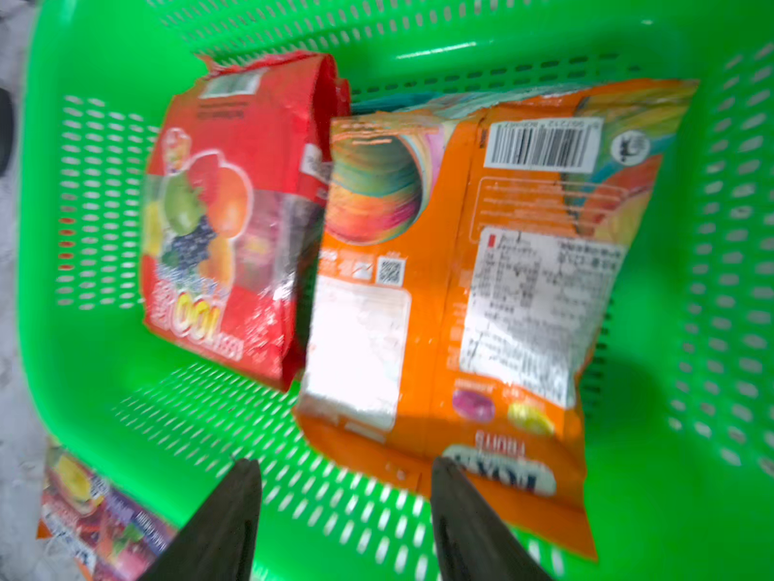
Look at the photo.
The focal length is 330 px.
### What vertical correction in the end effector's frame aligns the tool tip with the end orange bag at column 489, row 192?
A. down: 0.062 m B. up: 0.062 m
B.

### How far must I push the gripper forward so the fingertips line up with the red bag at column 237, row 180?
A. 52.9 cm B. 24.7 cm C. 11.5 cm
C.

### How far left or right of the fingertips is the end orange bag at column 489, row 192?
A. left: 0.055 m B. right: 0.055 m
B.

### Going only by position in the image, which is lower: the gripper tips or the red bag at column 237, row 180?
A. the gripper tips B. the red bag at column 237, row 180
A.

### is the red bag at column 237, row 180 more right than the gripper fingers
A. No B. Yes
A.

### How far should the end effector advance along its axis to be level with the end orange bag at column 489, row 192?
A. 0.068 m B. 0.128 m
A.

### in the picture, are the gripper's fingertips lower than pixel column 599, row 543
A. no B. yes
A.

